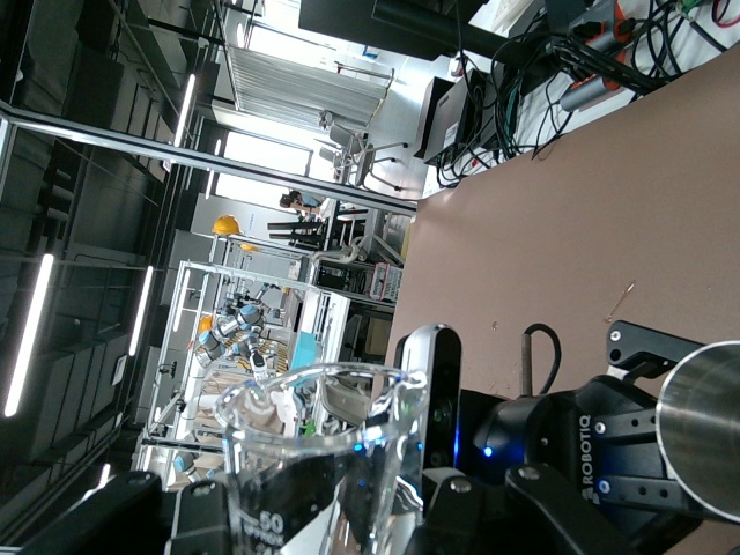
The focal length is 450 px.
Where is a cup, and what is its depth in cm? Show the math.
Pixel: (322, 439)
Edge pixels: (226, 459), (421, 459)
Apparent size = 421 − 226 = 195 px
True size ≈ 5.1 cm
Distance = focal length × true size ÷ apparent size = 450 × 5.1 ÷ 195 = 11.8 cm
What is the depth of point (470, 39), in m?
0.764
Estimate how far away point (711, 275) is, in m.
0.415
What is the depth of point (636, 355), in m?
0.228
